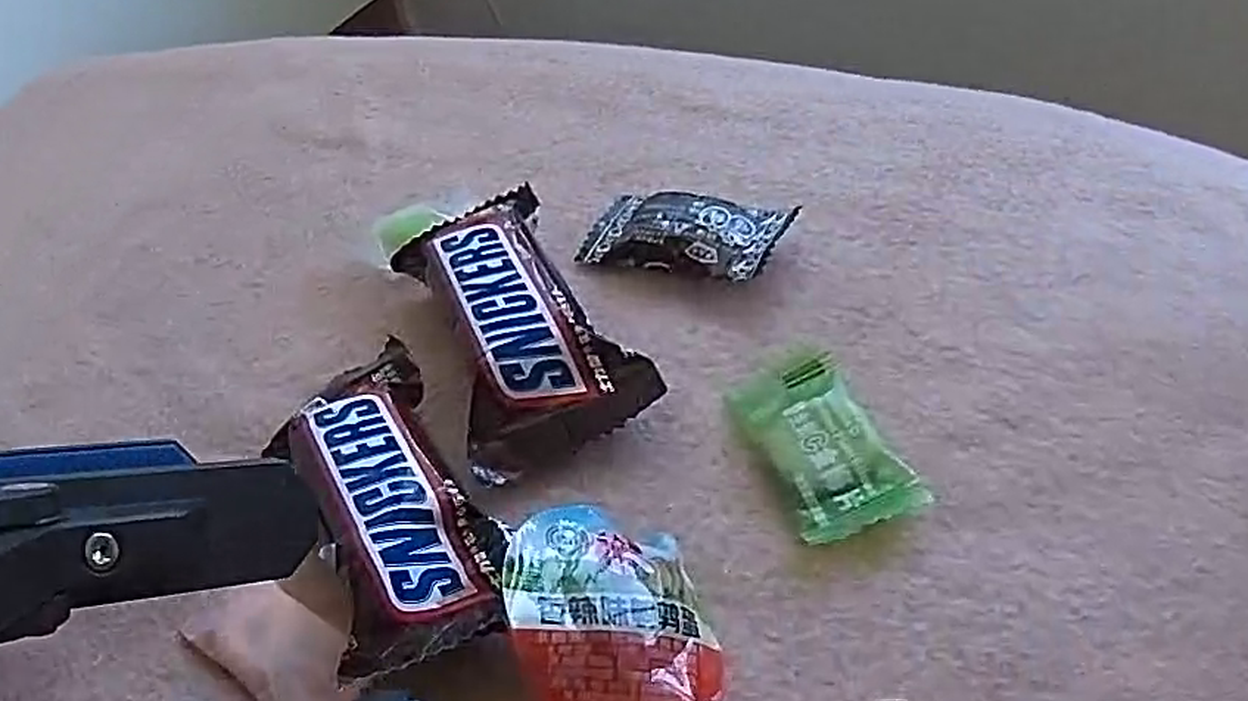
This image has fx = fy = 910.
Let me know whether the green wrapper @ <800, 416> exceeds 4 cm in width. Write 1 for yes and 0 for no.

0

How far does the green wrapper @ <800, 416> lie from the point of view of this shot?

Approximately 17.7 cm.

